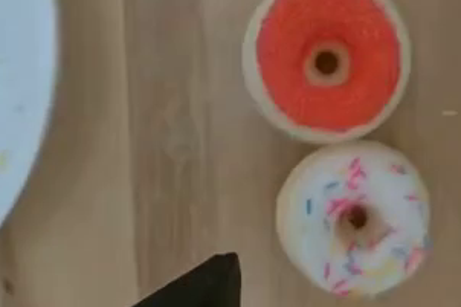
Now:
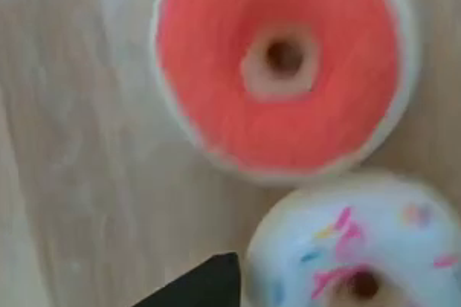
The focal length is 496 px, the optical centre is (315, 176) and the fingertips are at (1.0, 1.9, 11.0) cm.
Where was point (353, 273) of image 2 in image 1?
[354, 203]
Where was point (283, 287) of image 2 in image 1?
[311, 203]
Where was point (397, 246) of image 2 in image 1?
[385, 184]
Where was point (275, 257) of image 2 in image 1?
[307, 184]
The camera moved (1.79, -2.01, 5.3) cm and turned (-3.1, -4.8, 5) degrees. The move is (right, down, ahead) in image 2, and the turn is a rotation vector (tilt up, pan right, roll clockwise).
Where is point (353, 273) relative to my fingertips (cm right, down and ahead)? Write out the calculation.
Same point in image 1: (354, 203)
Lens distortion: small
Corrected for the turn = (354, 203) rotated by (3.1, 4.8, -5) degrees = (397, 171)
Disparity in y = 171 - 273 = -102 px
Pixels from centre = 171 - 176 = -5 px
Depth = (focal length * move down - pixels from centre * move ahead) / disparity = (496 * (-2.01) - (-5) * 5.3) / (-102) = (-996.96 - (-26.5)) / (-102) = -970.46 / (-102) = 9.5 cm
Right of the camera = (x - centre x) * depth / focal length = (353 - 315) * 9.5 / 496 = 0.7 cm
Down from the camera = (y - centre y) * depth / focal length = (273 - 176) * 9.5 / 496 = 1.9 cm
From the fingertips = (right, down, depth) - fingertips = (0.7, 1.9, 9.5) - (1.0, 1.9, 11.0) = (-0.3, 0.0, -1.5) cm
Is that point where the fingertips would close? yes
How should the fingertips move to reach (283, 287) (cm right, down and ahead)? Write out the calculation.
Same point in image 1: (311, 203)
Lens distortion: small
Corrected for the turn = (311, 203) rotated by (3.1, 4.8, -5) degrees = (354, 175)
Disparity in y = 175 - 287 = -112 px
Pixels from centre = 175 - 176 = -1 px
Depth = (focal length * move down - pixels from centre * move ahead) / disparity = (496 * (-2.01) - (-1) * 5.3) / (-112) = (-996.96 - (-5.3)) / (-112) = -991.66 / (-112) = 8.9 cm
Right of the camera = (x - centre x) * depth / focal length = (283 - 315) * 8.9 / 496 = -0.6 cm
Down from the camera = (y - centre y) * depth / focal length = (287 - 176) * 8.9 / 496 = 2.0 cm
From the fingertips = (right, down, depth) - fingertips = (-0.6, 2.0, 8.9) - (1.0, 1.9, 11.0) = (-1.6, 0.1, -2.1) cm
Is that point where the fingertips would close? yes
